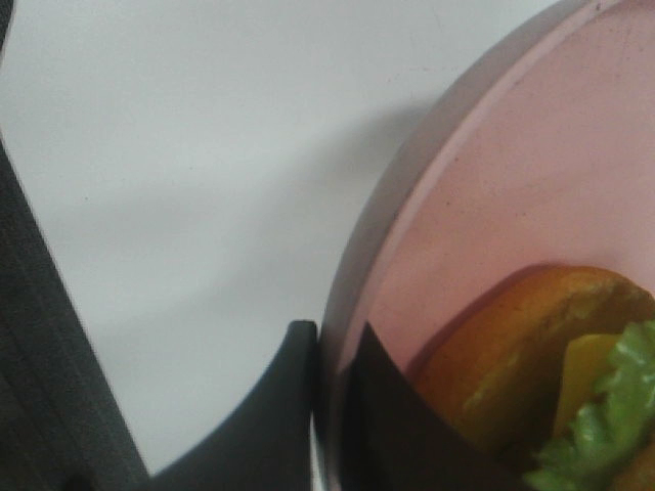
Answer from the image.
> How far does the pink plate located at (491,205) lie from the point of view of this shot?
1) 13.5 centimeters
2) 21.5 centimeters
1
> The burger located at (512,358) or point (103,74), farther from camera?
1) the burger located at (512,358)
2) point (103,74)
2
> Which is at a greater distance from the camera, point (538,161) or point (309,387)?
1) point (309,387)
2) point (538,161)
2
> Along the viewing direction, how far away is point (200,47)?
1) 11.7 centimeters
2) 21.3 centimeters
2
